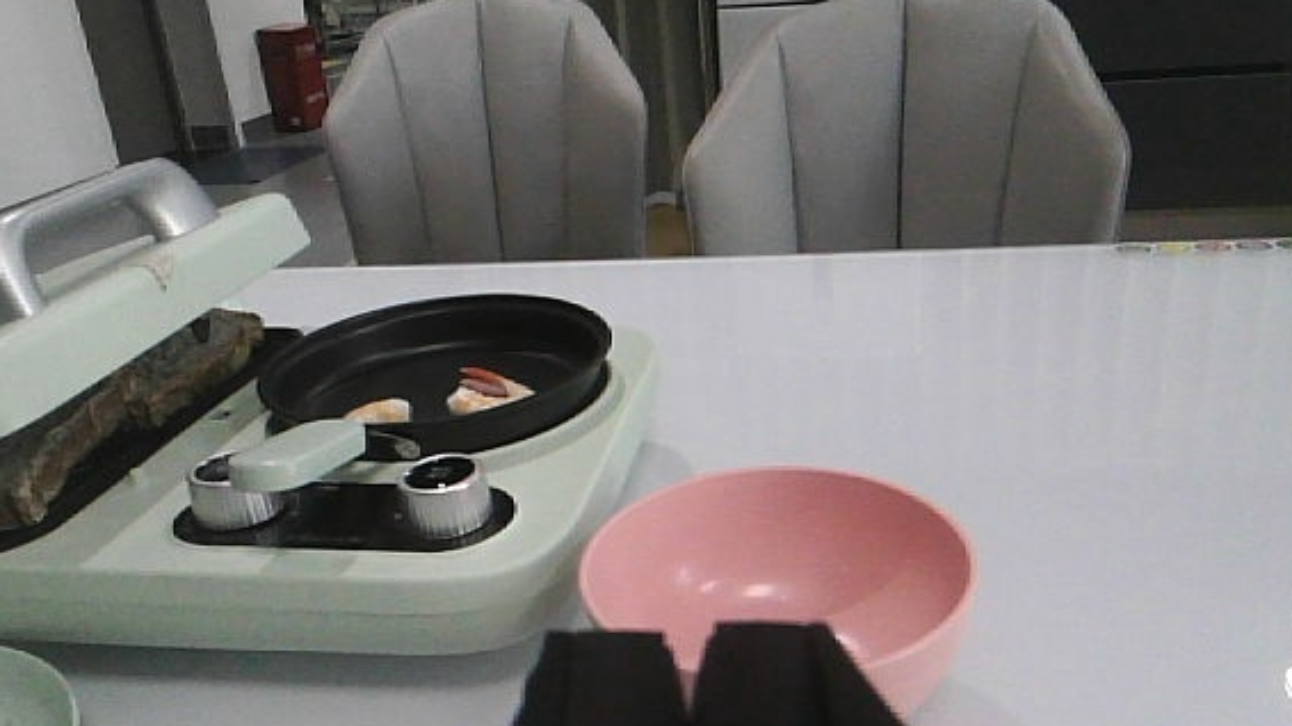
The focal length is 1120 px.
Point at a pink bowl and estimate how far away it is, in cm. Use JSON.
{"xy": [784, 544], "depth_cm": 41.9}
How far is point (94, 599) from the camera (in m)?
0.41
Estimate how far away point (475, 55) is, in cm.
177.0
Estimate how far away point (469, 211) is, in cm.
179.7
